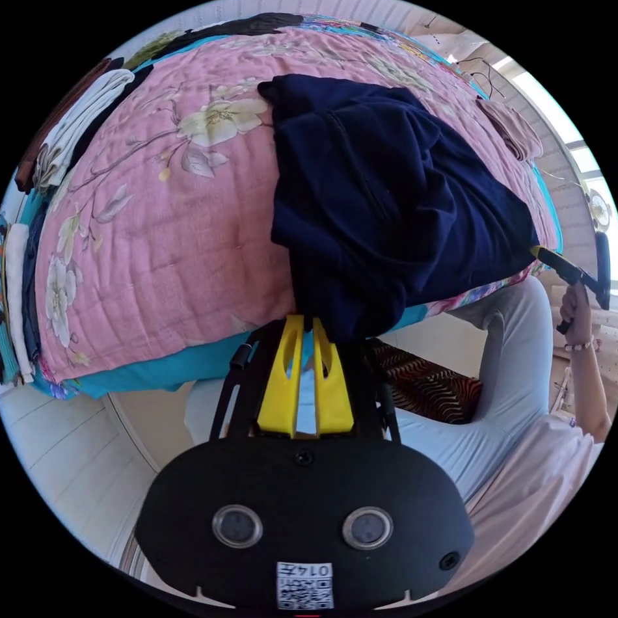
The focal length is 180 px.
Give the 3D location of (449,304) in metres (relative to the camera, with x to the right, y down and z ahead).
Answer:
(0.208, -0.008, 0.224)

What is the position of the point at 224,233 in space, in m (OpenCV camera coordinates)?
(-0.067, -0.060, 0.131)

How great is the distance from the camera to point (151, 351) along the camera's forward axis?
0.14 metres

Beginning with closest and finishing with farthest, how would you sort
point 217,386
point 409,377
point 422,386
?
1. point 217,386
2. point 422,386
3. point 409,377

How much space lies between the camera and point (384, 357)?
50.8cm

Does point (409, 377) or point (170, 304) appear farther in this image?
point (409, 377)

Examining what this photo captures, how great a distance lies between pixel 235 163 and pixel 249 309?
132 millimetres

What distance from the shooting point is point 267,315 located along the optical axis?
0.15 metres

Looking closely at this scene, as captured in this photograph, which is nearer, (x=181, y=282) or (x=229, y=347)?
(x=181, y=282)

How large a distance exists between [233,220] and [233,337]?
3.91 inches

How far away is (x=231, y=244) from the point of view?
0.438ft

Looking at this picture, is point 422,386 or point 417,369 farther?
point 417,369

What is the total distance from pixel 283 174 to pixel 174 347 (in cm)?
17.9

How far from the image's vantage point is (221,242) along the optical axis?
131mm

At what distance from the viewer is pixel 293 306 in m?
0.15

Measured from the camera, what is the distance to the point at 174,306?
0.431ft

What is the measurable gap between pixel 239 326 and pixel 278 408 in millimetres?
101

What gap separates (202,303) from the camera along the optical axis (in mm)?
137

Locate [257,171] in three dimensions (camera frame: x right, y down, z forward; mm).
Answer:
(-45, -119, 129)

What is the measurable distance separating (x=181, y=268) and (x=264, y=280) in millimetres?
71

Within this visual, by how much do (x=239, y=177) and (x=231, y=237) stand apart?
56 millimetres

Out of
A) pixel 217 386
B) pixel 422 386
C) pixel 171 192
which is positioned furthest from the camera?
pixel 422 386

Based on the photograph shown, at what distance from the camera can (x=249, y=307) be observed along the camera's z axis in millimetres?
146
